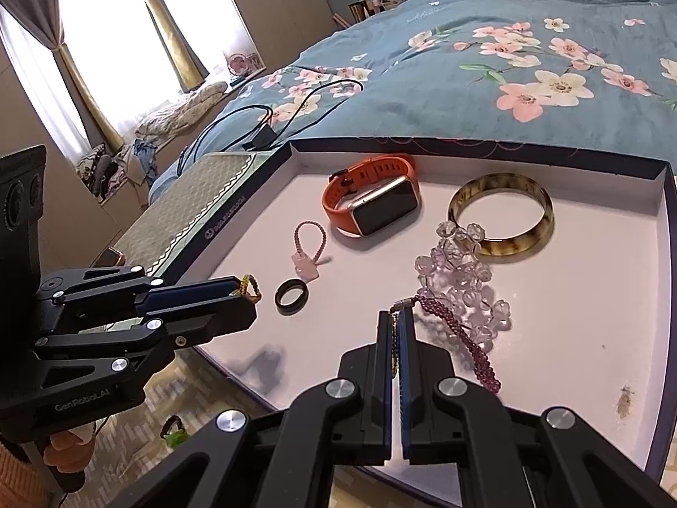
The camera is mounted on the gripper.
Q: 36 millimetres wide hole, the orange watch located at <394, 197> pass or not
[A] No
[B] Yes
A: A
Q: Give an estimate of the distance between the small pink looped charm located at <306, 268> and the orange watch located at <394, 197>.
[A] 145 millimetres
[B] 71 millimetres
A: B
